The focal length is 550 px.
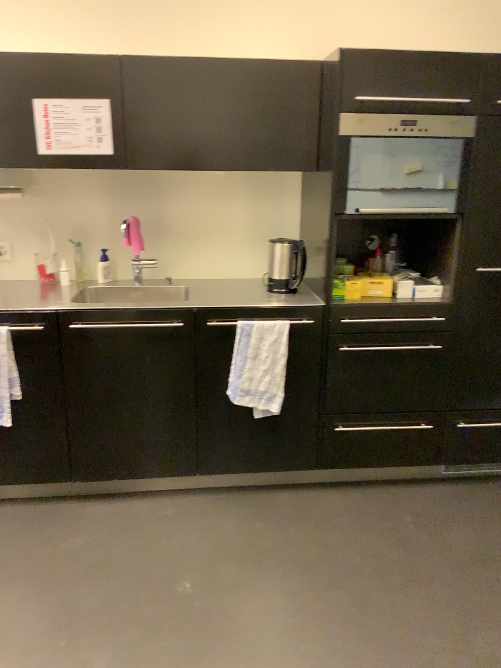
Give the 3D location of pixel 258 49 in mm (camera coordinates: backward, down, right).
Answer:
(-2584, -1293, 42)

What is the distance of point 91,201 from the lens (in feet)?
8.91

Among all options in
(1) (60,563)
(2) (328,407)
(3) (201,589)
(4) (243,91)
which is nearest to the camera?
(3) (201,589)

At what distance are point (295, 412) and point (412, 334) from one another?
0.62m

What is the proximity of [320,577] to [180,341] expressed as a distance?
1059mm

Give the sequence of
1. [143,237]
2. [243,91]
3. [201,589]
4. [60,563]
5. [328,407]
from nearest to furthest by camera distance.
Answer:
[201,589] → [60,563] → [243,91] → [328,407] → [143,237]

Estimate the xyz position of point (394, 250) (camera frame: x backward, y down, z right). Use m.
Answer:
(-2.79, -0.38, 0.73)

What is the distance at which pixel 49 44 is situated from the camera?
8.18 ft

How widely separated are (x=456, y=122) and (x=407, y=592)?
1797 millimetres

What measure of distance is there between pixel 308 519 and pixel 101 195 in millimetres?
1797

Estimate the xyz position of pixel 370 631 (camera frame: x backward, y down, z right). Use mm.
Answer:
(-1802, 992, 394)

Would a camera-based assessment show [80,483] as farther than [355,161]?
Yes

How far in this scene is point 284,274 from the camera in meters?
2.50

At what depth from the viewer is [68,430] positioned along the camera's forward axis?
7.81ft

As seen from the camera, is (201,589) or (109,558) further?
(109,558)

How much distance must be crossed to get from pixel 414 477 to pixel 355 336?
2.64ft

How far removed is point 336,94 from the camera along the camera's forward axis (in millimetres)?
2121

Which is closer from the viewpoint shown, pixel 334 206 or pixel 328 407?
pixel 334 206

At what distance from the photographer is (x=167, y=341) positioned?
2318 millimetres

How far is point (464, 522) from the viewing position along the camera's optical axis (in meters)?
2.38

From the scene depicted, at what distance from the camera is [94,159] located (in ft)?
7.65

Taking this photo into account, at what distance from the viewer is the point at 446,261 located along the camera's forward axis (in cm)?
240

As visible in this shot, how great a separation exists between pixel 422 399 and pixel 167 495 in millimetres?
1250
